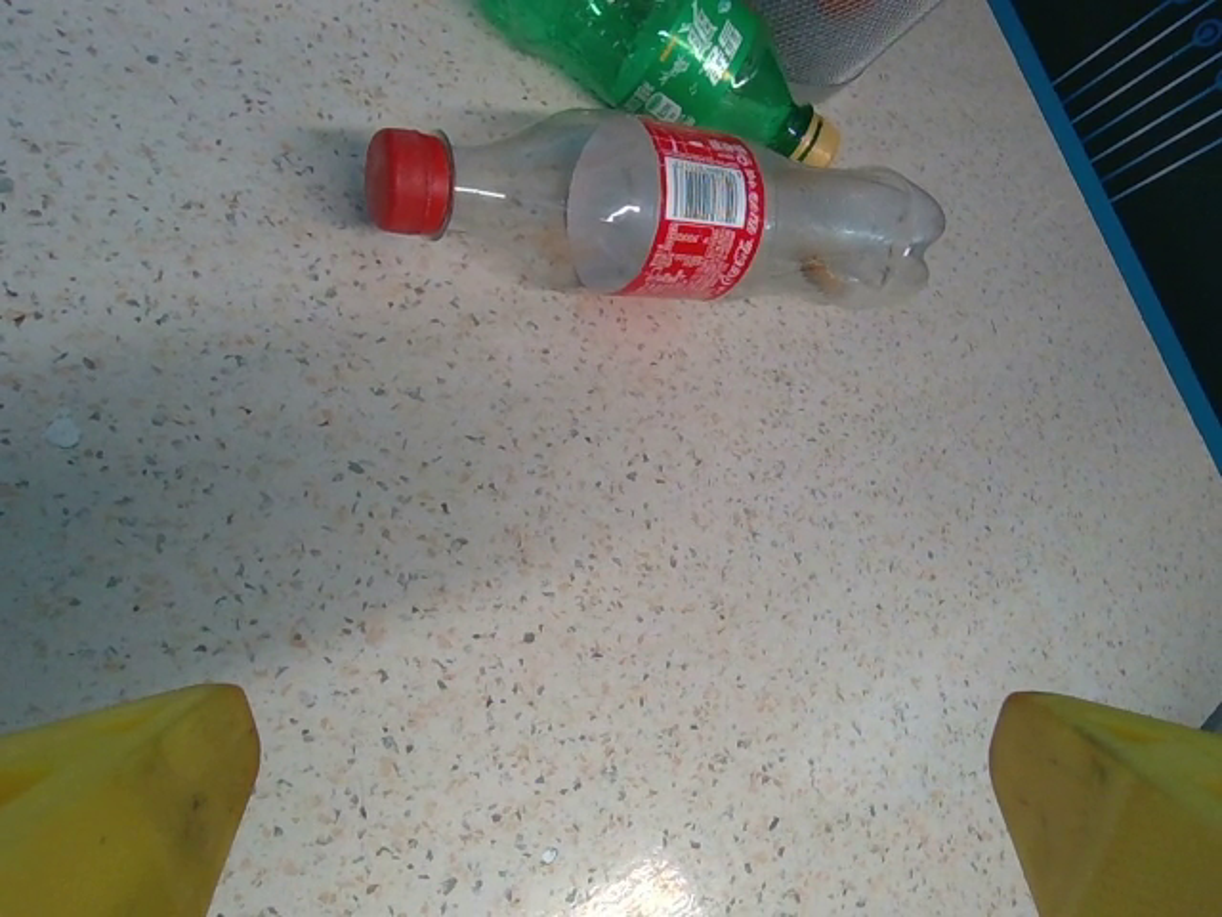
Which side of the bottle near column 608, row 201 is the inner side, facing the yellow cap near column 816, row 151, in the image, left or right?
Right.

Suppose a robot must pull the yellow cap near column 816, row 151, not push it, so it lines up with the image centre. Which side of the yellow cap near column 816, row 151 should the gripper hold, left or right?
Left.

